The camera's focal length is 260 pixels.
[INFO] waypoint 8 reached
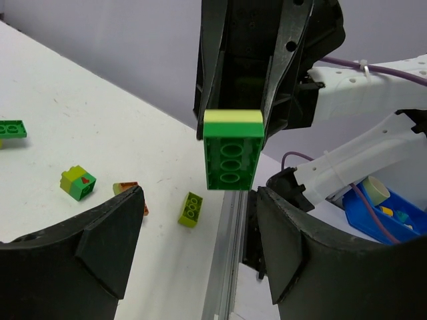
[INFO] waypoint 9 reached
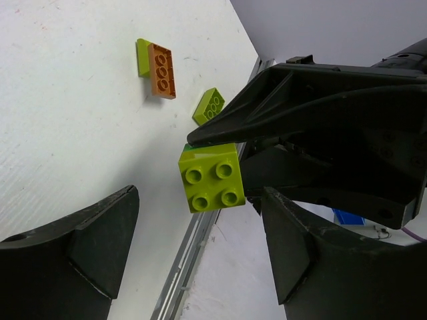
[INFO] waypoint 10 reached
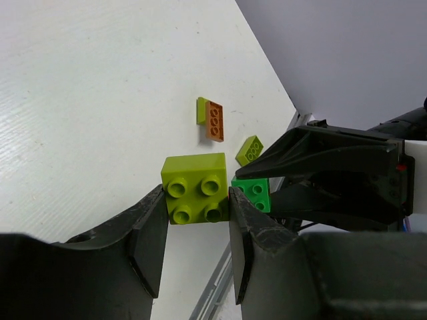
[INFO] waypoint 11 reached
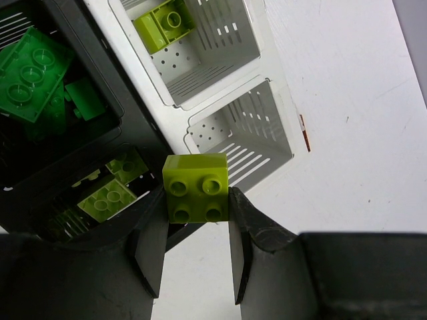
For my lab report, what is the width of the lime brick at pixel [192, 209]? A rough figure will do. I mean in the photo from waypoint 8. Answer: 0.03 m.
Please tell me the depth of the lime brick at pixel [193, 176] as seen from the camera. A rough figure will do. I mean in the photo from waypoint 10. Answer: 0.13 m.
